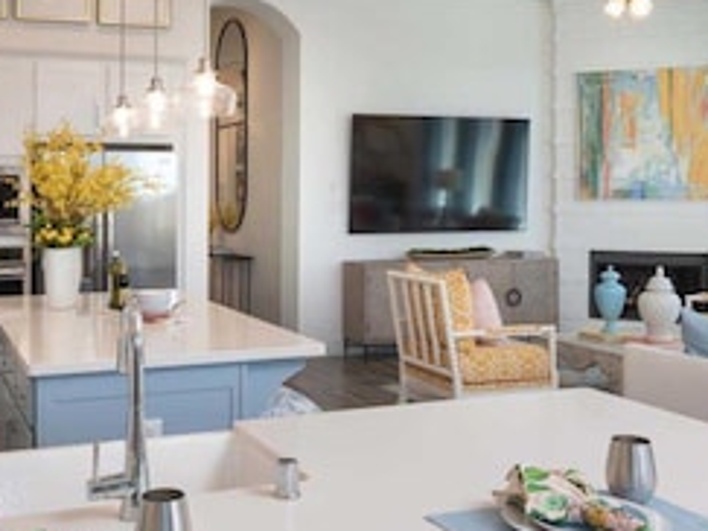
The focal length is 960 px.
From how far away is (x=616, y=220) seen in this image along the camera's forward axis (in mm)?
8744

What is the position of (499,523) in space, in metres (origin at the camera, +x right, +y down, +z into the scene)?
(0.21, 0.39, 1.46)

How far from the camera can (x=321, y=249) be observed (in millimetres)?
8092

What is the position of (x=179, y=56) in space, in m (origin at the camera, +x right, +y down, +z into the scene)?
(-1.11, -1.30, 6.05)

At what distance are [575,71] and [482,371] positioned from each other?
445 cm

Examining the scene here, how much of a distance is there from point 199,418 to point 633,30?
6.82 m

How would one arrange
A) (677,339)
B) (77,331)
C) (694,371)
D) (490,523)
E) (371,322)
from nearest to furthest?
(490,523)
(77,331)
(694,371)
(677,339)
(371,322)

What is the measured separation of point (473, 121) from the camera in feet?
27.8

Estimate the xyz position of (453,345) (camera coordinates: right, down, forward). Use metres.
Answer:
(0.49, 0.41, 4.99)

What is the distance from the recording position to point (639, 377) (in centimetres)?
502

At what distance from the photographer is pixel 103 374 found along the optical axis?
2.75 metres

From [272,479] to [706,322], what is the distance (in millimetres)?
3563

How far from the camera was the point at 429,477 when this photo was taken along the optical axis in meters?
1.70

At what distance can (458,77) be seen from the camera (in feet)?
28.1

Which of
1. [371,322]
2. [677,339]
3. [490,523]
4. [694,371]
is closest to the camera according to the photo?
[490,523]

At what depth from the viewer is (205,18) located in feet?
20.3

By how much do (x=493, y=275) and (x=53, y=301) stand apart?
4821mm

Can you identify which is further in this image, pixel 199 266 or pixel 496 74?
pixel 496 74

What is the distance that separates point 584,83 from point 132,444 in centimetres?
784

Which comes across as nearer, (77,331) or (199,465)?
(199,465)

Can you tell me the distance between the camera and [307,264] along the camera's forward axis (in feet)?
26.3

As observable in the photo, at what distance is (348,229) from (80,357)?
551cm
